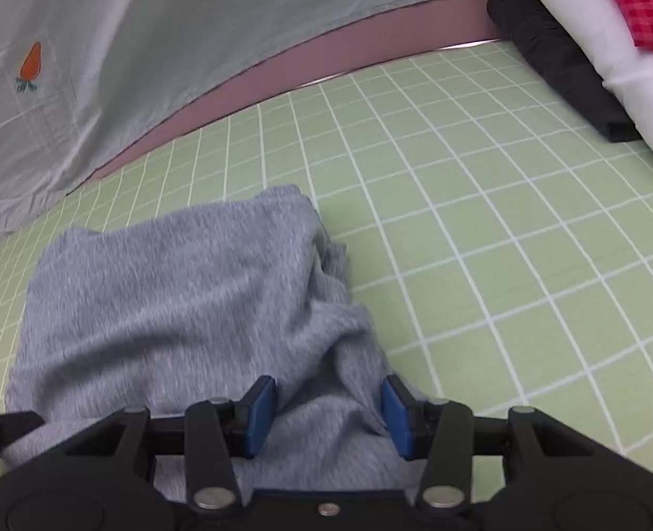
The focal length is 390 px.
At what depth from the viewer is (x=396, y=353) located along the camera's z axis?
0.655ft

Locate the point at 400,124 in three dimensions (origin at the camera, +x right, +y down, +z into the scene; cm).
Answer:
(6.6, -12.9, 33.6)

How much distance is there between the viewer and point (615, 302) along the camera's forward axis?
17.6 centimetres

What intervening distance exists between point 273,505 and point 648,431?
0.184 m

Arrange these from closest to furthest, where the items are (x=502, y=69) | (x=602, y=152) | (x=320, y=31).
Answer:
(x=602, y=152), (x=502, y=69), (x=320, y=31)

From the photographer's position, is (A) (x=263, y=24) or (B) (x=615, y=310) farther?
(A) (x=263, y=24)

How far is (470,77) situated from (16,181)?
2.125ft

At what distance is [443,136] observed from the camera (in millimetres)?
308

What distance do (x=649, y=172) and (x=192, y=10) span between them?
1.613ft

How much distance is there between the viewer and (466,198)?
0.256 metres

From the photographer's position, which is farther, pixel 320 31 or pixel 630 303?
pixel 320 31

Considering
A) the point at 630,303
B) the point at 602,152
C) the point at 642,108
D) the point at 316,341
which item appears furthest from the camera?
the point at 602,152

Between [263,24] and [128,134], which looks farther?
[128,134]

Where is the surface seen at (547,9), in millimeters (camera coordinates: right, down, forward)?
(245, -293, 319)

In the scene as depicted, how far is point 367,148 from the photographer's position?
0.324 m

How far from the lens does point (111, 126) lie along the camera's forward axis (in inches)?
17.45

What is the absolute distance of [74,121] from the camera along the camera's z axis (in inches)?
16.59

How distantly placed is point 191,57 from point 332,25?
17.6cm

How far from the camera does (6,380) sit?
11.08 inches

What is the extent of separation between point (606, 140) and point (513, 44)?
0.766 ft

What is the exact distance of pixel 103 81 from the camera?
39.2 cm

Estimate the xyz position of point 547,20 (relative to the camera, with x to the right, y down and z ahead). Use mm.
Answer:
(238, -273, 316)
